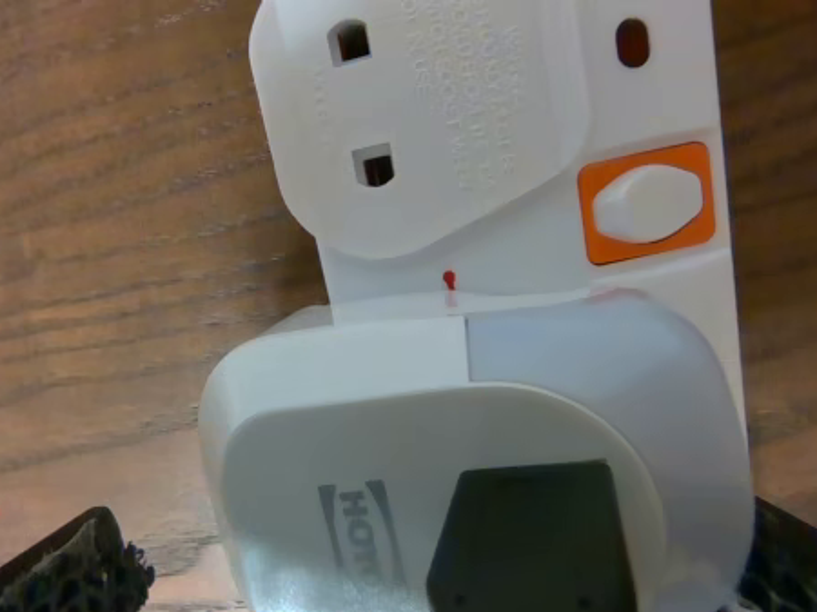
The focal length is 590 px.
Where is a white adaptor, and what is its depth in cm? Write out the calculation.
Position in the image: (494, 135)
Edge pixels: (278, 325), (736, 325)
Apparent size = 736 − 278 = 458 px
Physical size ≈ 7.2 cm
Distance from the camera = focal length × physical size ÷ apparent size = 590 × 7.2 ÷ 458 = 9.3 cm
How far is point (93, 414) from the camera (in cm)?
14.8
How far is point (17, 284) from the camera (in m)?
0.14
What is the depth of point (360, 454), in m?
0.07
